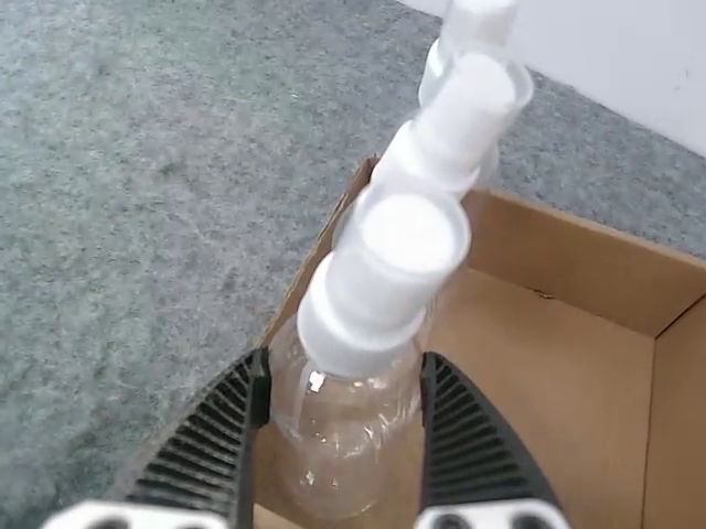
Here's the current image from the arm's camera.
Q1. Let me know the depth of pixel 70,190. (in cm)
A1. Looks like 26.6 centimeters.

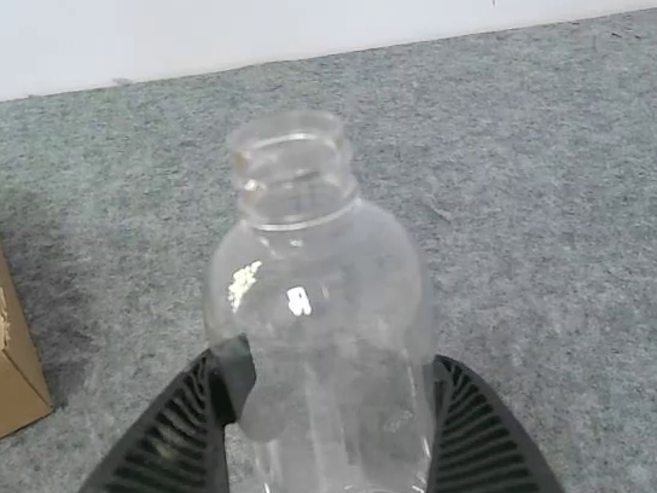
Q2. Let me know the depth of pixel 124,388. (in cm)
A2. Looks like 27.0 centimeters.

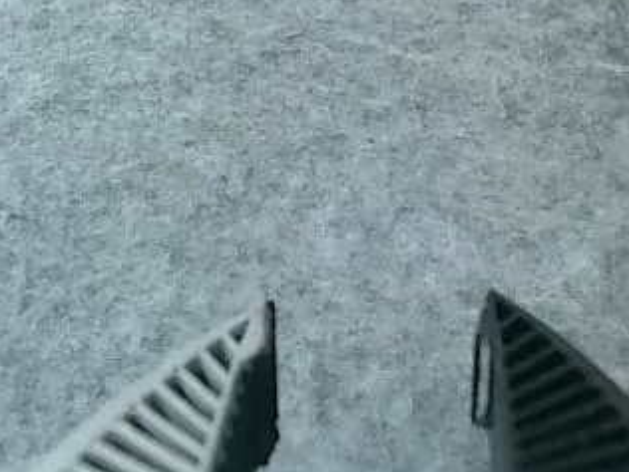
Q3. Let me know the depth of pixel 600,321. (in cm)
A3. Looks like 21.3 centimeters.

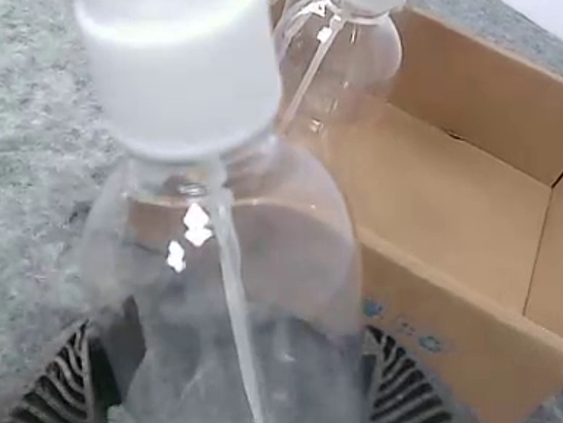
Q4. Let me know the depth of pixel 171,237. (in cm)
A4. Looks like 9.3 centimeters.

